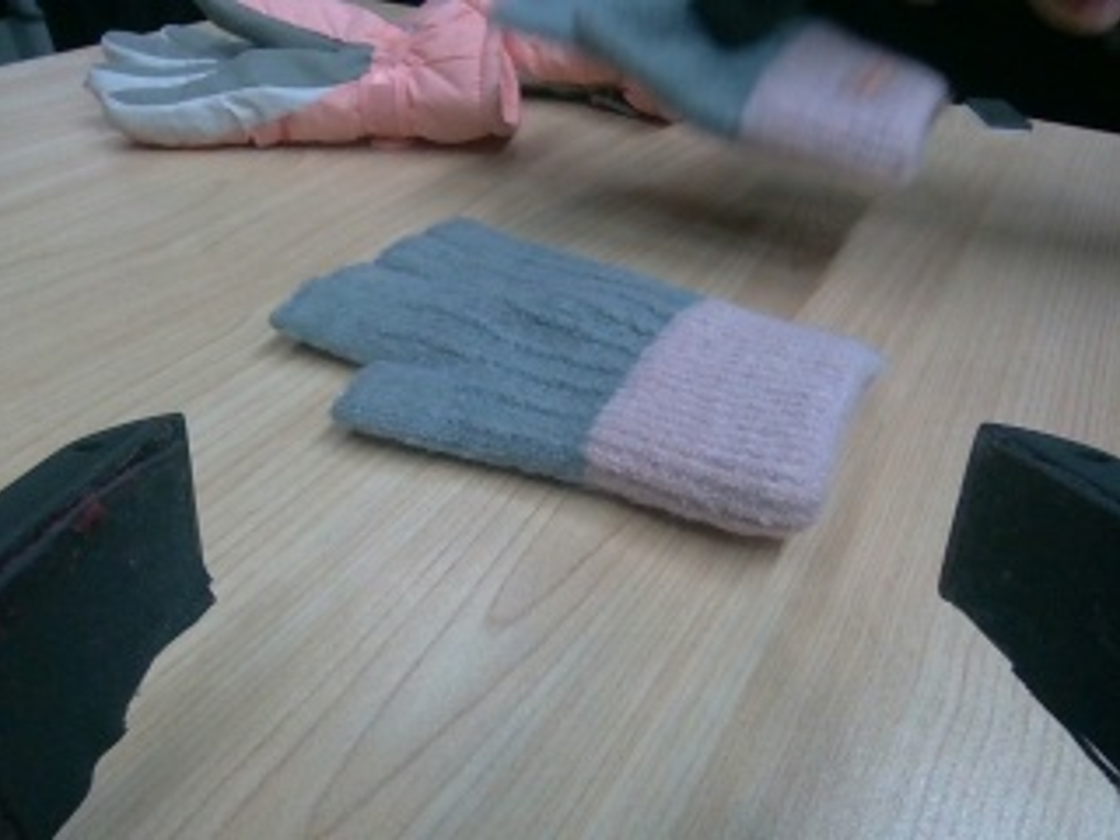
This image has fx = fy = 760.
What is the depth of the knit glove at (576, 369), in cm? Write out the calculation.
Physical size ≈ 15.1 cm
Opposite edges: (297, 294), (838, 440)
Size in pixels = √((838 − 297)² + (440 − 294)²) = 560 px
Depth = focal length × physical size ÷ size in pixels = 760 × 15.1 ÷ 560 = 20.5 cm
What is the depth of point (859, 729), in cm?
13.7
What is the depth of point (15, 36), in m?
1.31
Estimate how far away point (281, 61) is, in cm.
34.5
